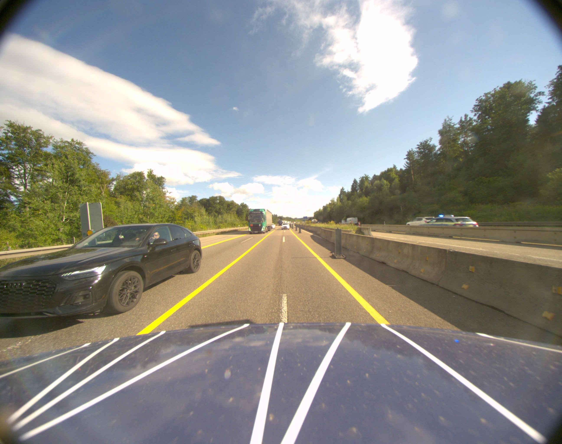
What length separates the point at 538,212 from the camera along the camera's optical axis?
24137 mm

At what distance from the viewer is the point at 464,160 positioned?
6350 cm

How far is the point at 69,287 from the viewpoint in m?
2.94

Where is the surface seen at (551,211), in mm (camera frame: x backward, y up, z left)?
(-23023, 1496, -31424)

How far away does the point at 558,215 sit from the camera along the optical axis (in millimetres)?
22017

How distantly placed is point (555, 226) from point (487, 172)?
127 ft

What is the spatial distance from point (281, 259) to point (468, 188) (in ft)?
163

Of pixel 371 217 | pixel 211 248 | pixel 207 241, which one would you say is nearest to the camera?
pixel 211 248

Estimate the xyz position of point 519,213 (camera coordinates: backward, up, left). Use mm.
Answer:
(-25680, 1425, -30878)

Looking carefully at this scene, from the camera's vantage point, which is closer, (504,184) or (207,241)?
(207,241)

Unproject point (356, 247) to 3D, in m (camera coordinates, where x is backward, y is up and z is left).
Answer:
(-9.46, -1.14, -3.59)

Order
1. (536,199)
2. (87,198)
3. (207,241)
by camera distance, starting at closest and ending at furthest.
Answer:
(207,241) < (87,198) < (536,199)

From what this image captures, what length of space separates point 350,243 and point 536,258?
20.8ft

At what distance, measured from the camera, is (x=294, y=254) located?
10149 mm

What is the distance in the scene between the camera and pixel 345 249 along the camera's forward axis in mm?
10848

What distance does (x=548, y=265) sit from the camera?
232 inches

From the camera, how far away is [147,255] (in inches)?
169

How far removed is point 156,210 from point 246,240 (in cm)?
2294

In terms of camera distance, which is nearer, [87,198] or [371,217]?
[87,198]

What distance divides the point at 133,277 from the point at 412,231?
67.9 ft

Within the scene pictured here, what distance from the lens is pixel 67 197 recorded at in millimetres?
21149

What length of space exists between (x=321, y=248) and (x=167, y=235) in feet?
28.5

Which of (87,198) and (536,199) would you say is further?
(536,199)
